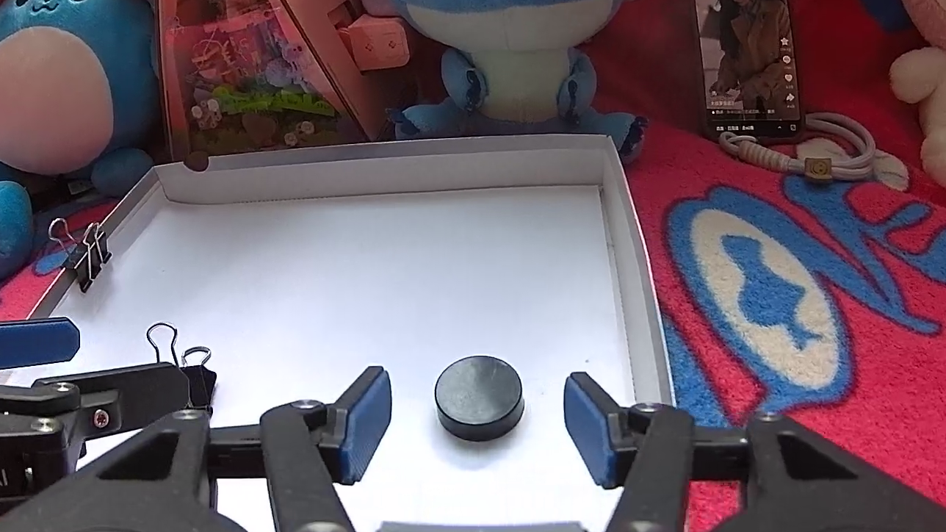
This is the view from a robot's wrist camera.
From the camera's perspective, is 'to the left of the phone' a wrong description of where the black round disc is? no
Held up as a printed transparency and seen from its reverse side, which side of the blue plush toy would the phone be on, right or left? left
If the camera's view of one object were obstructed by the other after lining them up, which would be doing the obstructing, the phone or the black round disc? the black round disc
Suppose a cable pulls the phone and the black round disc toward the lens at the same speed. Does the phone arrive first? no
